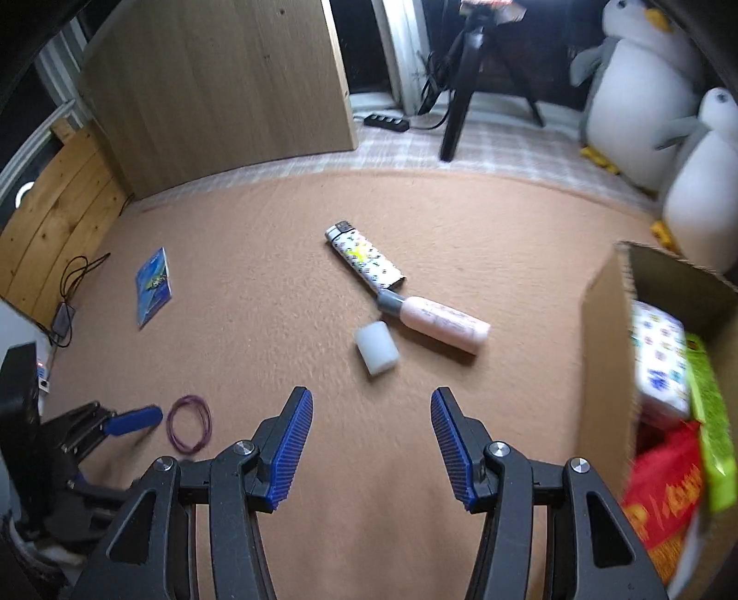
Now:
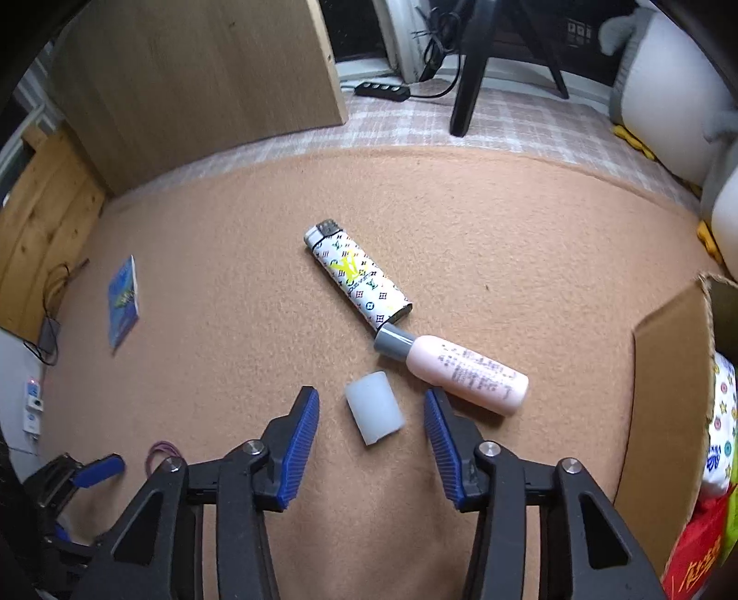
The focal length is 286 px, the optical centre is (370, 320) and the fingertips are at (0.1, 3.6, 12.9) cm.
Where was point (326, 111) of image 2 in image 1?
[341, 138]
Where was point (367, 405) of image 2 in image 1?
[371, 344]
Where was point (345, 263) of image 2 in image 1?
[357, 250]
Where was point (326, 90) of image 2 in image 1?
[342, 120]
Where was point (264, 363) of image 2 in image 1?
[290, 322]
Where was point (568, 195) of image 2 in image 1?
[530, 204]
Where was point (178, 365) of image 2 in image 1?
[209, 329]
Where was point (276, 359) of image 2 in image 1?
[300, 319]
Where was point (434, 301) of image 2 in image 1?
[421, 277]
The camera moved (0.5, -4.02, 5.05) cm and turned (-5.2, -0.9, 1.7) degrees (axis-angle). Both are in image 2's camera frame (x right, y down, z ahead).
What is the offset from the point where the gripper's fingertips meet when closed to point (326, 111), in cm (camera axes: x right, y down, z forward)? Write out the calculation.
Same point in image 1: (341, 138)
Lens distortion: too large to triangulate
Estimated depth ~ 22.3 cm
Right of the camera ~ -4.3 cm
Down from the camera ~ -20.5 cm
From the fingertips = (right, down, depth) - fingertips = (-4.3, -20.5, 22.3) - (0.1, 3.6, 12.9) = (-4.4, -24.1, 9.4) cm
Between the fingers? no
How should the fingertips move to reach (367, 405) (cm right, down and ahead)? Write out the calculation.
Same point in image 1: (371, 344)
Lens distortion: small
With the camera's turn undone = (371, 344) rotated by (5.2, 0.9, -1.7) degrees = (376, 318)
Shift in y = 318 - 405 = -87 px
Pixels from centre = 318 - 320 = -2 px
Depth = (focal length * move down - pixels from centre * move ahead) / shift = (286 * (-4.02) - (-2) * 5.05) / (-87) = (-1149.72 - (-10.1)) / (-87) = -1139.62 / (-87) = 13.1 cm
Right of the camera = (x - centre x) * depth / focal length = (367 - 370) * 13.1 / 286 = -0.1 cm
Down from the camera = (y - centre y) * depth / focal length = (405 - 320) * 13.1 / 286 = 3.9 cm
From the fingertips = (right, down, depth) - fingertips = (-0.1, 3.9, 13.1) - (0.1, 3.6, 12.9) = (-0.2, 0.3, 0.2) cm
Between the fingers? yes
